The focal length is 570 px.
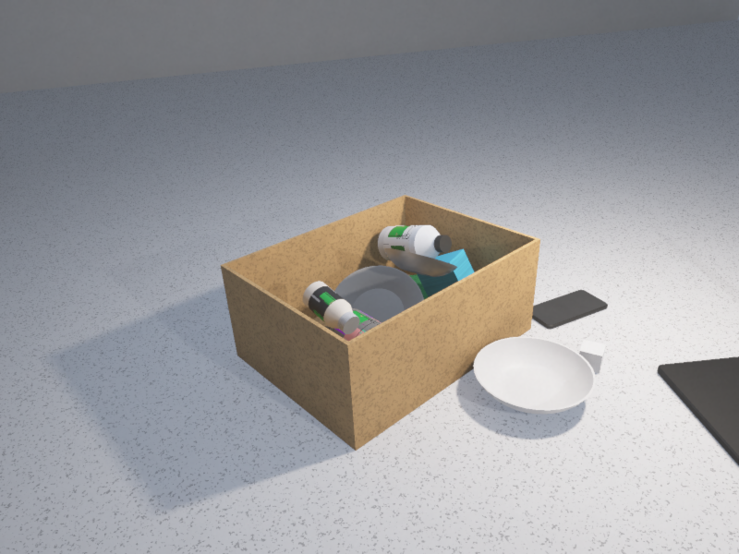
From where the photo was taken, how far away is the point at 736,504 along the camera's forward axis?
0.660 metres

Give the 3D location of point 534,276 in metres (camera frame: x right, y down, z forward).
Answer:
(0.268, -0.001, 0.934)

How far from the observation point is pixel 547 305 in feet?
3.405

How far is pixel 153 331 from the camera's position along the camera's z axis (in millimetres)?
1031

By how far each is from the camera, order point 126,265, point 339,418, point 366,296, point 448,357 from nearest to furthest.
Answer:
point 339,418
point 448,357
point 366,296
point 126,265

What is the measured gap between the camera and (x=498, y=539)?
0.634 metres

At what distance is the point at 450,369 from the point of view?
85.2 cm

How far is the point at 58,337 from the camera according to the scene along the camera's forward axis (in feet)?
3.375

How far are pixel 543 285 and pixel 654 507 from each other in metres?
0.517

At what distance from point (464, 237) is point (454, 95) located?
187.5 centimetres

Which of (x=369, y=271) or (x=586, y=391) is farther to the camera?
(x=369, y=271)

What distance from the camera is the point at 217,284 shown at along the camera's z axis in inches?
46.29

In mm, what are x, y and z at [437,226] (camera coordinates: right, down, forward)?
(125, -93, 1062)

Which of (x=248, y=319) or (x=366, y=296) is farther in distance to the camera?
(x=366, y=296)

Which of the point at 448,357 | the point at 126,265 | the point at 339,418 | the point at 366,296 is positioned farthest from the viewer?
the point at 126,265

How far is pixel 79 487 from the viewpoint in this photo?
72.3 cm

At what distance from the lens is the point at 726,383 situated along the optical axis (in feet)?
2.707

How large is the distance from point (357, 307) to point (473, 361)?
0.698ft

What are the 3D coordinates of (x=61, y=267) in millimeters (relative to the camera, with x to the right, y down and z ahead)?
(-685, -22, 1278)

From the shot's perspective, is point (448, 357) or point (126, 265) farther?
point (126, 265)

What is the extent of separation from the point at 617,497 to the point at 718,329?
44.5 centimetres

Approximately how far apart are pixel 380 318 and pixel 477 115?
1.618 meters

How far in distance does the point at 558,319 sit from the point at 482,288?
234 millimetres
